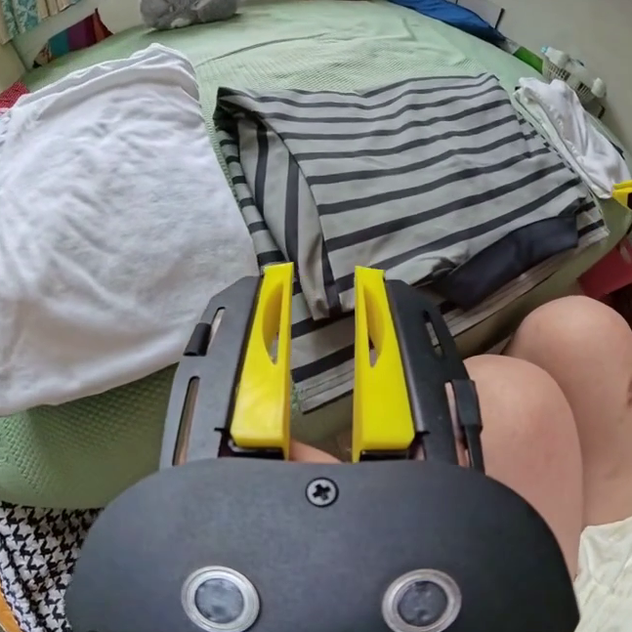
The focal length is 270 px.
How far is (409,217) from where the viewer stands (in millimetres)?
245

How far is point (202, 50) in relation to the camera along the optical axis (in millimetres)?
395

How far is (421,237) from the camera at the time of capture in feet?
0.788

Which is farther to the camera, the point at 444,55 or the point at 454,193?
the point at 444,55

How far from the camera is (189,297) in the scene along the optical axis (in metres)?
0.184

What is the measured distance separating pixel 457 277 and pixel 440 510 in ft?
0.728

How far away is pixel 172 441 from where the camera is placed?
6.5 cm

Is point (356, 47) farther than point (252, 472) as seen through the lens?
Yes

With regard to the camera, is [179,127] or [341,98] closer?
[179,127]

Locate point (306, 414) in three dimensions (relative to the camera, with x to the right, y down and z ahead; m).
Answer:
(-0.008, 0.078, 0.212)

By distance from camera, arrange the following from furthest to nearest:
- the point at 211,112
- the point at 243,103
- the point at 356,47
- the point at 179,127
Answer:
the point at 356,47
the point at 211,112
the point at 243,103
the point at 179,127

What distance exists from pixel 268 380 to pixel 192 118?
275mm

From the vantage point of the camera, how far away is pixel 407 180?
0.260 m

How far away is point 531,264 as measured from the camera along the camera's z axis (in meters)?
0.248

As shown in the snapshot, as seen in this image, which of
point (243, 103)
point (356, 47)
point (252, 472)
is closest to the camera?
point (252, 472)

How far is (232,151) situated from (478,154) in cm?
30.3

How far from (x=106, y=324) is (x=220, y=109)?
0.953ft

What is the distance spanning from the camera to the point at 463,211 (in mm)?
252

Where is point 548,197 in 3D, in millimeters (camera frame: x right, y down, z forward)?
(317, -151, 266)

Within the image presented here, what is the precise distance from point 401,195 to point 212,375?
0.252 meters

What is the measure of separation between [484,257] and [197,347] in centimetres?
26.6

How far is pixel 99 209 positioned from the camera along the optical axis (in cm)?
15.2

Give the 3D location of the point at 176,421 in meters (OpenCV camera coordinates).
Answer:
(-0.039, 0.030, 0.069)
